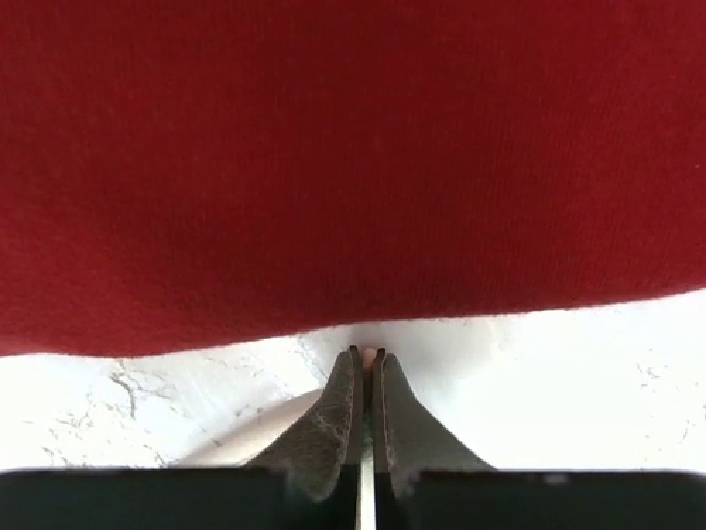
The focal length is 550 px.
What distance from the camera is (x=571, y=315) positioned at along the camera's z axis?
142mm

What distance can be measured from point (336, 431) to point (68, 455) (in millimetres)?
120

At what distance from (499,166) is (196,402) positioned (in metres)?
0.119

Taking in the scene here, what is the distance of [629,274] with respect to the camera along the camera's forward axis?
81 mm

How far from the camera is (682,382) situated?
5.65 inches

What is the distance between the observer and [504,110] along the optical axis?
0.076 metres

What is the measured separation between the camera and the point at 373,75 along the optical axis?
0.250 feet

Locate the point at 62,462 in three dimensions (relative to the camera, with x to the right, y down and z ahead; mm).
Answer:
(-90, 61, 171)

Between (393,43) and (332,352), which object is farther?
(332,352)

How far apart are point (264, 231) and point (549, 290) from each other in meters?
0.044

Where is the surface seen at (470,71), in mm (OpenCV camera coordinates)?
(16, -26, 75)

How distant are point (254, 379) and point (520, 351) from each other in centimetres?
7.4

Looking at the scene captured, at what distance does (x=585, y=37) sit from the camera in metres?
0.072

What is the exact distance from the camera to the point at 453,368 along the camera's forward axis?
149mm

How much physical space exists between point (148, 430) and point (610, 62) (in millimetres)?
153

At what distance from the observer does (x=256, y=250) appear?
0.086 meters

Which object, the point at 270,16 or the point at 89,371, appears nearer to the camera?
the point at 270,16

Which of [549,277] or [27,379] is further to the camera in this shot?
[27,379]

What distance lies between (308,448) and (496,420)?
8.4 cm

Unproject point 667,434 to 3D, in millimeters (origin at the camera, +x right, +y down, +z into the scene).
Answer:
(88, 47, 148)

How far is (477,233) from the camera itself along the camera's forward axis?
0.267ft
